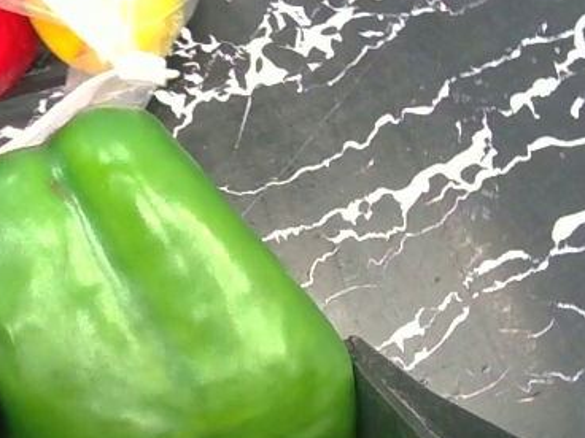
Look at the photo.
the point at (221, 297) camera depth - 0.11 m.
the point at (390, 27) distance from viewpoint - 0.39 m.
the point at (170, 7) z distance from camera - 0.30 m.
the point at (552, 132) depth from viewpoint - 0.38 m.
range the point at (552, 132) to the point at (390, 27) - 0.10 m.
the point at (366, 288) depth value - 0.35 m.
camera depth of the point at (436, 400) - 0.11 m.
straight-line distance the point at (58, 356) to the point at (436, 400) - 0.06 m.
